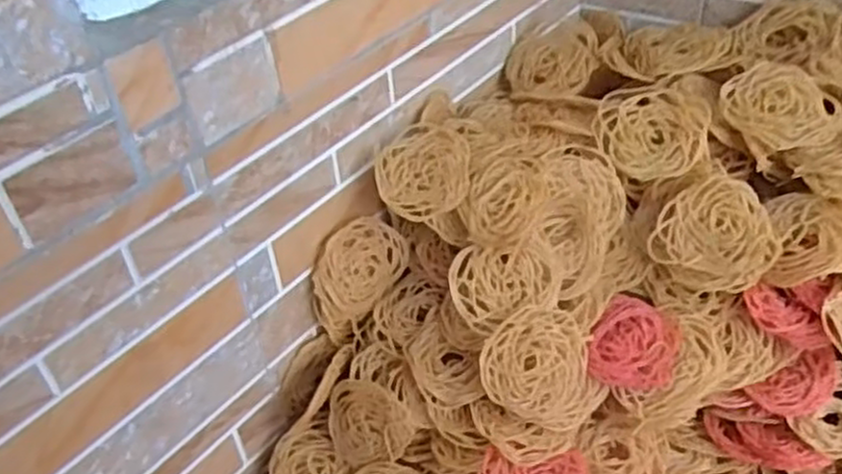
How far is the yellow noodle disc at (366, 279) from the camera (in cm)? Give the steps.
Edges: (396, 230), (317, 320)
Physical size ≈ 7.7 cm
Apparent size = √((396 − 317)² + (320 − 230)²) = 120 px
Focal length ≈ 760 px
Depth = focal length × physical size ÷ apparent size = 760 × 7.7 ÷ 120 = 48.8 cm
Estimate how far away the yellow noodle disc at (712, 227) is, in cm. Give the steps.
Edges: (645, 245), (780, 245)
Physical size ≈ 7.9 cm
Apparent size = 780 − 645 = 135 px
Depth = focal length × physical size ÷ apparent size = 760 × 7.9 ÷ 135 = 44.5 cm
